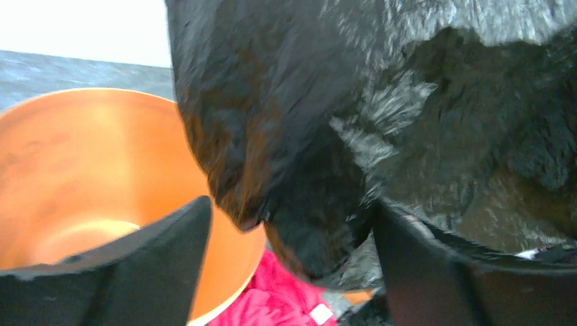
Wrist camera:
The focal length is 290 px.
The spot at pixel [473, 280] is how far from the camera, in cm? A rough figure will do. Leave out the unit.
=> 6
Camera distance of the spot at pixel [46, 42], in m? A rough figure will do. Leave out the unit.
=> 0.56
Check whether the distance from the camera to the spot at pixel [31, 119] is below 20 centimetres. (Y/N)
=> N
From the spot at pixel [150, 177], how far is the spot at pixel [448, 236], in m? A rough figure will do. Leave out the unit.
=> 0.38
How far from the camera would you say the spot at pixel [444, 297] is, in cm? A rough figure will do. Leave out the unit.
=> 7
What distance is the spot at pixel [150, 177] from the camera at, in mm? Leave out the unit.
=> 392
